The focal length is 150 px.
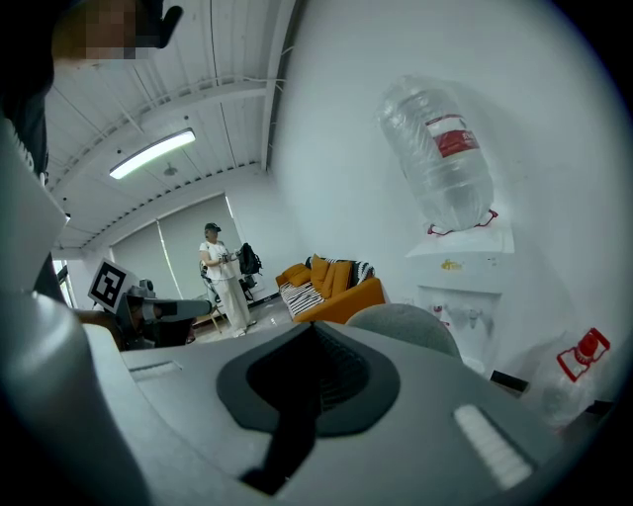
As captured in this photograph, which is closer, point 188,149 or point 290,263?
point 188,149

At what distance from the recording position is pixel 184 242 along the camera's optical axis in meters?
2.527

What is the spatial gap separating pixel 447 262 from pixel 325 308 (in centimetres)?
73.7

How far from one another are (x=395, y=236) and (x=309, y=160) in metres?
1.114

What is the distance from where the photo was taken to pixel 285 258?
296.7 centimetres

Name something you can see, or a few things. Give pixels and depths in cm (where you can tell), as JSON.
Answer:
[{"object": "black strap", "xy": [281, 446]}, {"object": "chair", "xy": [402, 321], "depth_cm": 27.9}]

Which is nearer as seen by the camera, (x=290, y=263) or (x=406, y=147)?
(x=406, y=147)

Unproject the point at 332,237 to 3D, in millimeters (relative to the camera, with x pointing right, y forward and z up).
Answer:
(176, 1466, 113)

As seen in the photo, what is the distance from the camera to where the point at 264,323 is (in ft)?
6.477

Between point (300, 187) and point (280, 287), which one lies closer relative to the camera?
point (300, 187)

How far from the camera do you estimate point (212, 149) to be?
6.139 ft

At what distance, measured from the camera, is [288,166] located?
1.917 metres

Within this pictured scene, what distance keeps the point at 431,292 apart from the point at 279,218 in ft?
9.475

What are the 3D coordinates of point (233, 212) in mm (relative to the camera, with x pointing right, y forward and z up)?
(-1619, 2754, 724)

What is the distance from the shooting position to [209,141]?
1.679 metres

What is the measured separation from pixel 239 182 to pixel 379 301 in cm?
322.1

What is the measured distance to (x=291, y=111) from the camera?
1.278 metres

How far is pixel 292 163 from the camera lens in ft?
5.752
